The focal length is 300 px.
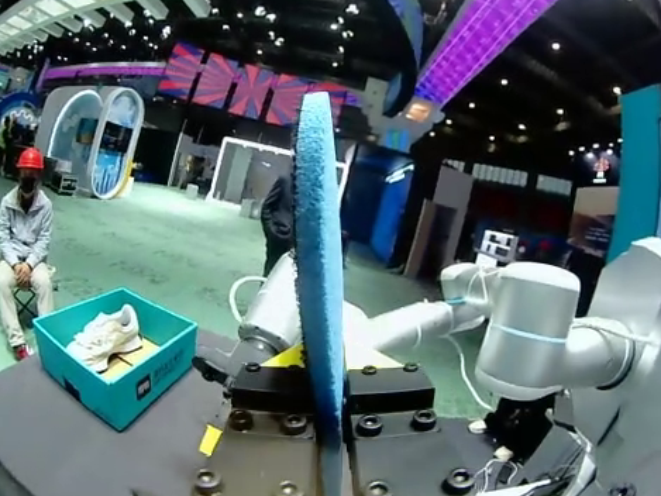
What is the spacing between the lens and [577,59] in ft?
9.301

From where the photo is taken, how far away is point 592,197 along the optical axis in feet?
12.039

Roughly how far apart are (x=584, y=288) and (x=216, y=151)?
832.8cm

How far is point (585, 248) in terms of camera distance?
3.628 m

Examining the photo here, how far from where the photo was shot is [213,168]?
22.918 ft

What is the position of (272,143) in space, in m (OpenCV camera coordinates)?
(-1.445, -2.559, 6.936)

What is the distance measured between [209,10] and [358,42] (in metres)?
3.289

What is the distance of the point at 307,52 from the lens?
19.418 feet

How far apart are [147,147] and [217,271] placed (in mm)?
5007

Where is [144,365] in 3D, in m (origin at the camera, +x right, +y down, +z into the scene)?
(-0.396, 0.254, 0.509)

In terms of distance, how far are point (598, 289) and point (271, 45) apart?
749.1 centimetres

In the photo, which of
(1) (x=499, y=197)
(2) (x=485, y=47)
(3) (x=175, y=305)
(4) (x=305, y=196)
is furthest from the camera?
(1) (x=499, y=197)

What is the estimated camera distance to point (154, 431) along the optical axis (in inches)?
18.79

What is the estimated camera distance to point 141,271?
308.3 centimetres

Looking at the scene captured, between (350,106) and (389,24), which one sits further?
(350,106)

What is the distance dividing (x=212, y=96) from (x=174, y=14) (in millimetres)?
2430

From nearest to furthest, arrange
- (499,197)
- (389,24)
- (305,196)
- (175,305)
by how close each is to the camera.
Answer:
(305,196) → (175,305) → (389,24) → (499,197)

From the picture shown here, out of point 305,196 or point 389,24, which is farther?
point 389,24

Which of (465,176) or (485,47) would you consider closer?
(485,47)

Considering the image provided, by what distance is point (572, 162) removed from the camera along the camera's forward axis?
431.4 cm

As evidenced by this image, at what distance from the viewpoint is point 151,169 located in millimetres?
6568

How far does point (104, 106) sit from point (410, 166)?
6422 millimetres

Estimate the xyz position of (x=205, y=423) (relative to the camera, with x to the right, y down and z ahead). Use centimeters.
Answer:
(-29.8, 41.6, 57.1)
